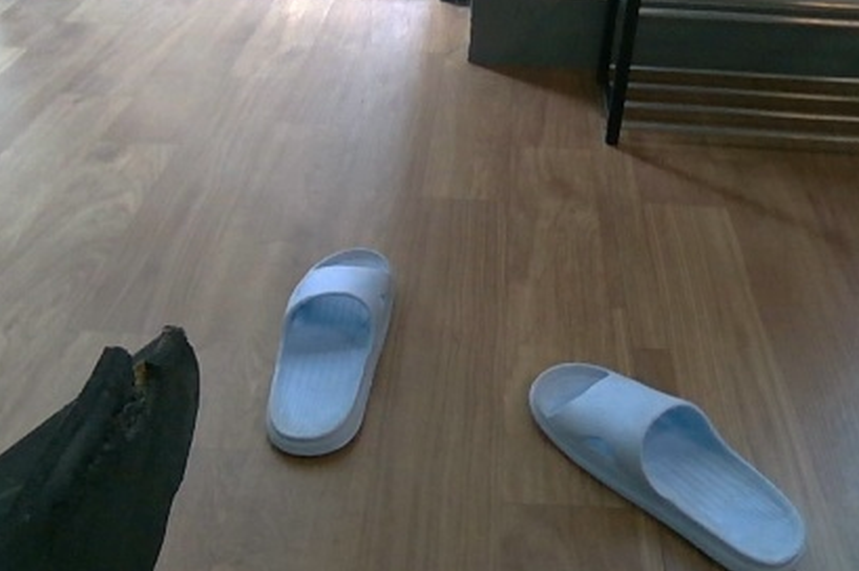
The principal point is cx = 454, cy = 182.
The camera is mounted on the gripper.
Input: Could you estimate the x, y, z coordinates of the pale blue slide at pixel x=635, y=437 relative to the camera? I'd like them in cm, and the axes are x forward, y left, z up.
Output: (64.4, -13.9, -19.7)
